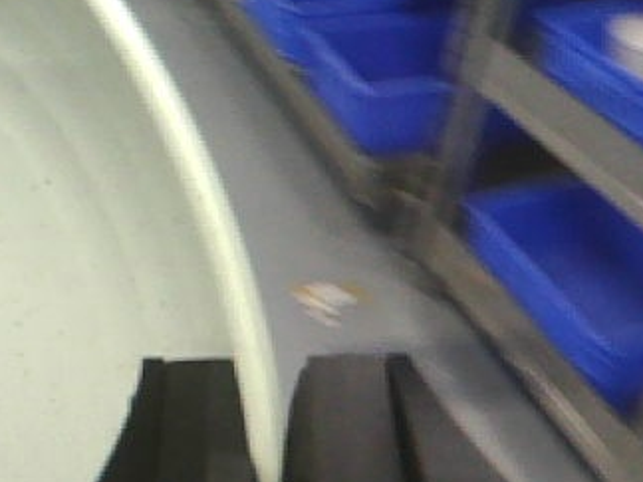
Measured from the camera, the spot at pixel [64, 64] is 13.1cm away.
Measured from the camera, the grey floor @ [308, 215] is 231.8cm away.
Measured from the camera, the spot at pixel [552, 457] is 177.6cm away.
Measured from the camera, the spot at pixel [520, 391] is 188.8cm away.
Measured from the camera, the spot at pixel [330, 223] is 229.5cm away.
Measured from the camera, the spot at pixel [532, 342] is 179.8cm away.
